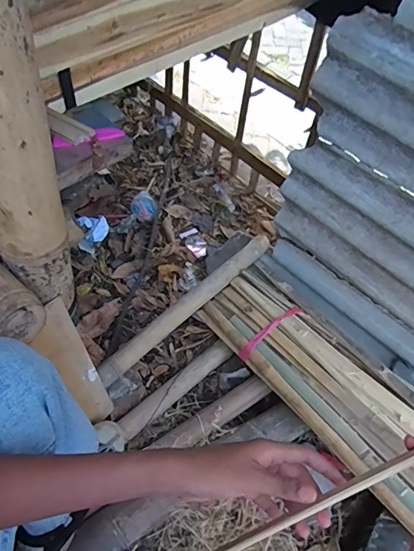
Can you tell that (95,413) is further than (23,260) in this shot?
Yes

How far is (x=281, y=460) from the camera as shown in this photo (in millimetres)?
396

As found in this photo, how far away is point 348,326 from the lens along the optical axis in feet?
3.388

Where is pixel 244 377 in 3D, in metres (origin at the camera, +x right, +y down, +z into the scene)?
(0.085, 0.233, 0.975)

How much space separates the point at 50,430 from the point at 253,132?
8.313 ft

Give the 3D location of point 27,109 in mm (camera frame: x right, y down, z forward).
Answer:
(-152, -139, 372)

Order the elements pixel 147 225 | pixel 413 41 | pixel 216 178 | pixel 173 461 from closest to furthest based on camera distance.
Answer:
pixel 173 461 → pixel 413 41 → pixel 147 225 → pixel 216 178

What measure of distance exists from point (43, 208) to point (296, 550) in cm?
75.8

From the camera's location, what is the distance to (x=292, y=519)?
380 mm

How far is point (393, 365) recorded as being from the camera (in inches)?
38.69

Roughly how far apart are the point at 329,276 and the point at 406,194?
0.821 feet

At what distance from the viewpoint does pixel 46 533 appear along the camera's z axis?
2.092 feet

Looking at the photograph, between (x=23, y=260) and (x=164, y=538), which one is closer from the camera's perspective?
(x=23, y=260)

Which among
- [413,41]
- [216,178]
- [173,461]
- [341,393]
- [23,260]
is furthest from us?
[216,178]

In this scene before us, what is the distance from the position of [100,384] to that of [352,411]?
0.484 metres

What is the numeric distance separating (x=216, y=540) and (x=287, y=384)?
12.91 inches

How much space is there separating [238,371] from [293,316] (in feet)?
0.574

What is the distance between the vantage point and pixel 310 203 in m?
0.988

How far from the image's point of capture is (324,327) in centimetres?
98.4

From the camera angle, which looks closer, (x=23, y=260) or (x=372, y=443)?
(x=23, y=260)

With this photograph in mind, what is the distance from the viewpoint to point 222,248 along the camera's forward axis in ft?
3.924

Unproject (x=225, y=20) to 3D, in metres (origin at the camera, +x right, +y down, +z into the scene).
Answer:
(0.030, -0.445, 0.811)

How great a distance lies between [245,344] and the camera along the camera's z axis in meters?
0.958
